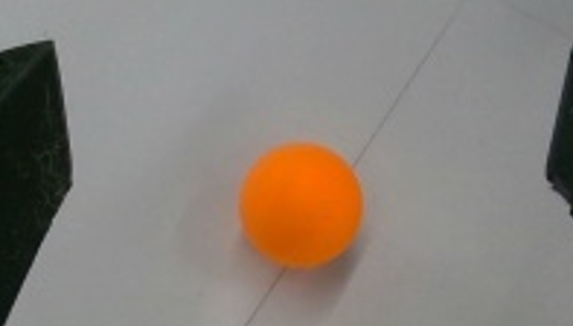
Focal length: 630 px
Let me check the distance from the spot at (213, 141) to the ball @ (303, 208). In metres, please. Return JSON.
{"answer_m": 0.060}

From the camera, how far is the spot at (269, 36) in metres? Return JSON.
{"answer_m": 0.265}

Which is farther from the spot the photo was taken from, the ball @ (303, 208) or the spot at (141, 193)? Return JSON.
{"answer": "spot at (141, 193)"}

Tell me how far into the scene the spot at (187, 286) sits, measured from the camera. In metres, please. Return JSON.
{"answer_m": 0.210}

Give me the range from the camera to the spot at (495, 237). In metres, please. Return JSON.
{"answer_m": 0.232}

